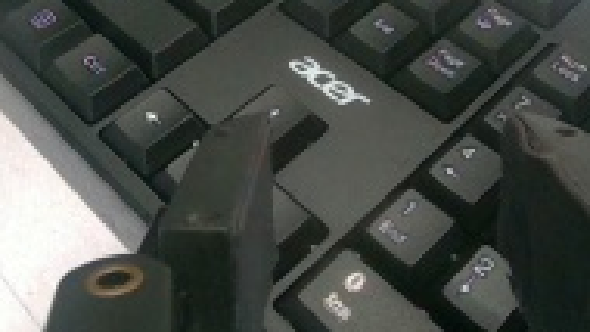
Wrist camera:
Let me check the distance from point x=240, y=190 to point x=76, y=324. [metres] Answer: 0.024
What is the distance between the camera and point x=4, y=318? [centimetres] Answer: 15.0
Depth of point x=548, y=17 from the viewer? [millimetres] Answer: 165
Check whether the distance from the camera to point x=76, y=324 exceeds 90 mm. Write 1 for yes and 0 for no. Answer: 0
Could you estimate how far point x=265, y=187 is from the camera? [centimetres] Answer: 9.0
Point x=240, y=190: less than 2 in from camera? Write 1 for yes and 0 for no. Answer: 0
